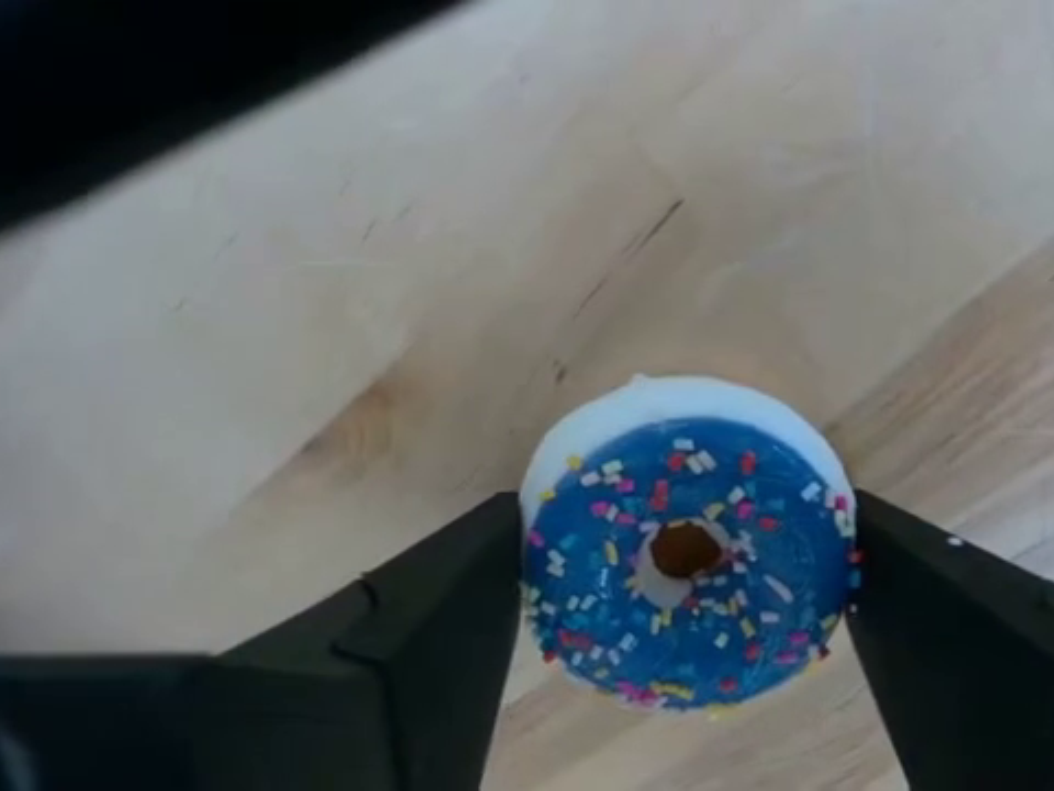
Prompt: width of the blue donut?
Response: 1.7 in

